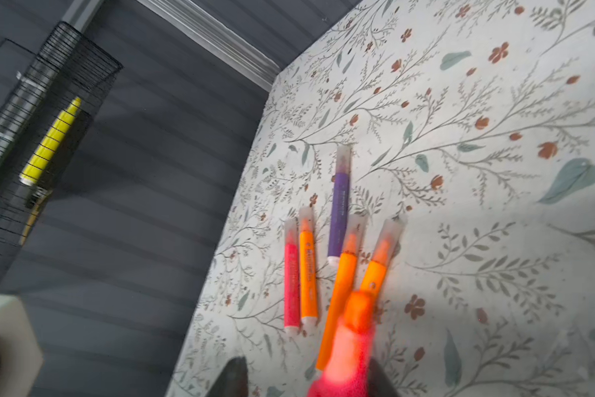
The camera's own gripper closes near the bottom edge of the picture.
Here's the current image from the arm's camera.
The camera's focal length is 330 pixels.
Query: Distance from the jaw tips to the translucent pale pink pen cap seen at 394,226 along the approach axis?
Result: 17.2 cm
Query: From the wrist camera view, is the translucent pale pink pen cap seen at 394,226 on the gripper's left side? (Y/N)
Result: N
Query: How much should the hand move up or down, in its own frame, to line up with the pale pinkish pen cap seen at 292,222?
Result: Down: 13.0 cm
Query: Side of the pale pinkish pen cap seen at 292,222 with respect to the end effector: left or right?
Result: Left
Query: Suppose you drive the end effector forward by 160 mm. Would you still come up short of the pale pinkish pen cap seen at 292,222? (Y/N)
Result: Y
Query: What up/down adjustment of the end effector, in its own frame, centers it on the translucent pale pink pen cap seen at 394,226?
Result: Down: 6.1 cm
